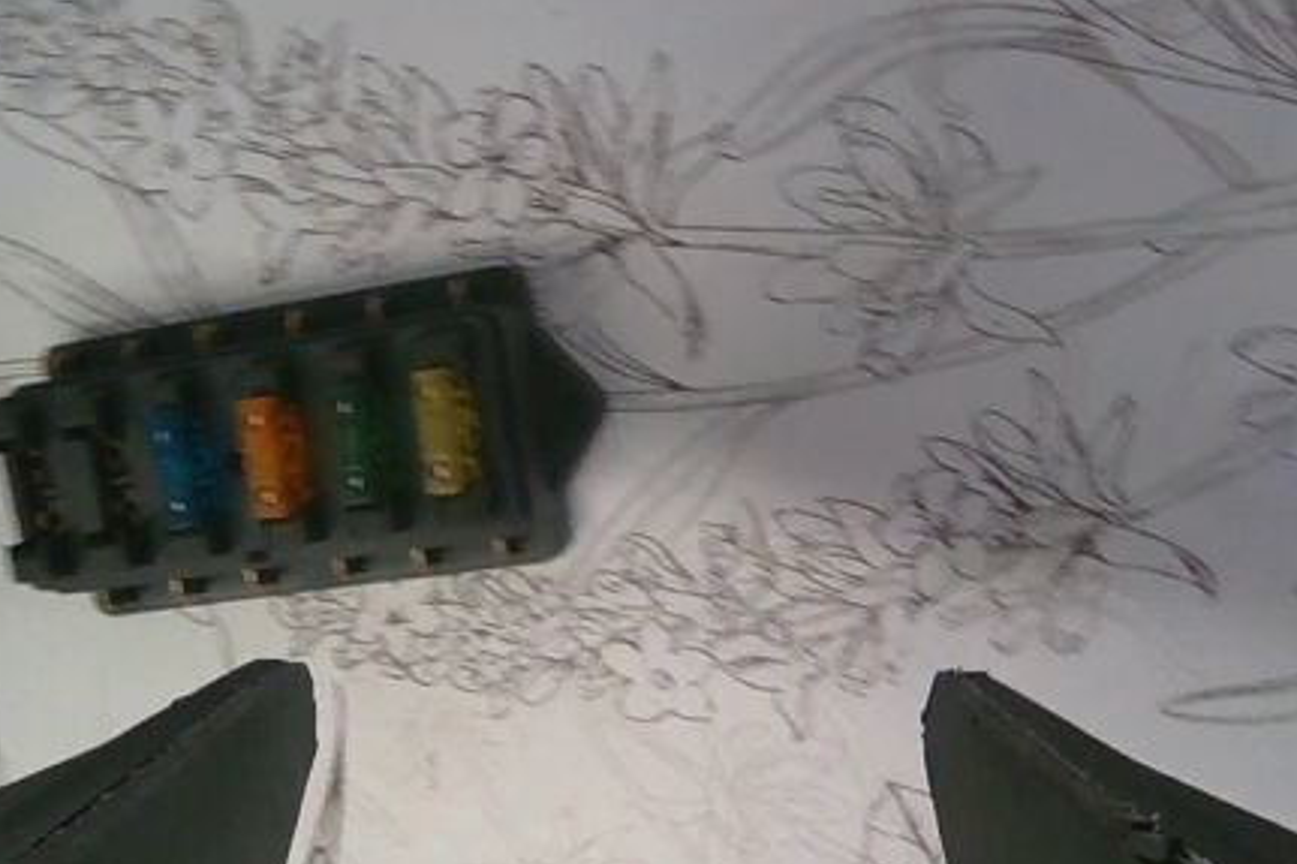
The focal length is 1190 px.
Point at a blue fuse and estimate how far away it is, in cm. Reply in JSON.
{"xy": [188, 462], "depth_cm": 19.2}
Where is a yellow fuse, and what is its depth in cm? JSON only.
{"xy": [440, 395], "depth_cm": 18.1}
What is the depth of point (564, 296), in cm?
21.0
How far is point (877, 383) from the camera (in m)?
0.204
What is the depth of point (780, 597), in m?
0.213
